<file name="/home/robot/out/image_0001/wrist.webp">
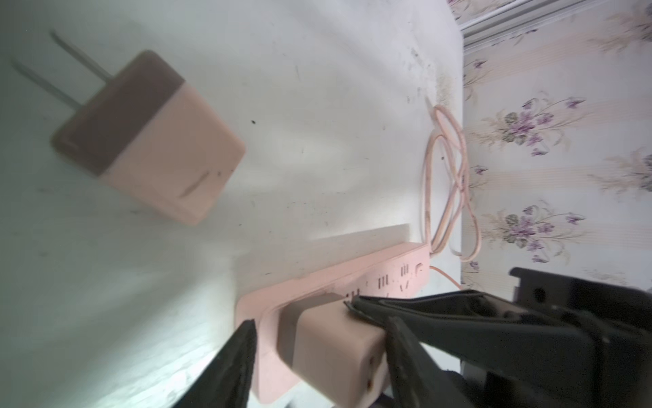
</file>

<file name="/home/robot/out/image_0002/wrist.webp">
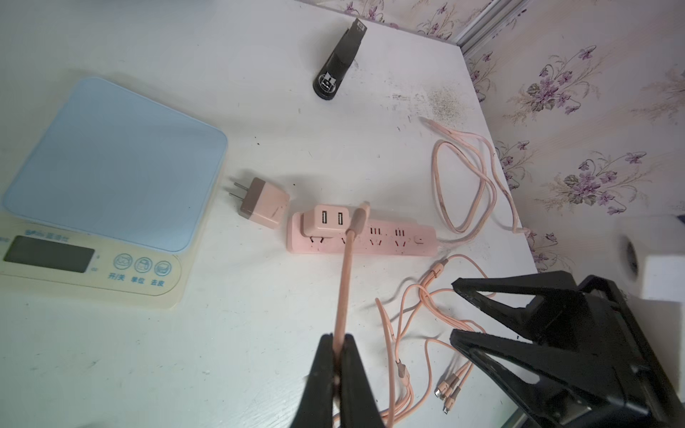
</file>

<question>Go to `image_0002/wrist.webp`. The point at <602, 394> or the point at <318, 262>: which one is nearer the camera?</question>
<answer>From the camera's viewpoint, the closer of the point at <602, 394> and the point at <318, 262> is the point at <602, 394>.</answer>
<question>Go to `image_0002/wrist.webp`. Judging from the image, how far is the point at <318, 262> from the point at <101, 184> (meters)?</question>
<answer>In the real scene, the point at <318, 262> and the point at <101, 184> are separated by 0.217 metres, point to point.</answer>
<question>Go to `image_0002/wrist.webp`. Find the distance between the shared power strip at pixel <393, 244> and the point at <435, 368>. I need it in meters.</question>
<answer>The actual distance between the shared power strip at pixel <393, 244> and the point at <435, 368> is close to 0.185 metres.</answer>
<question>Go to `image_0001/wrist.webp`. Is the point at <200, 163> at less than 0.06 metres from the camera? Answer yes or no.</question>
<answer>No.</answer>
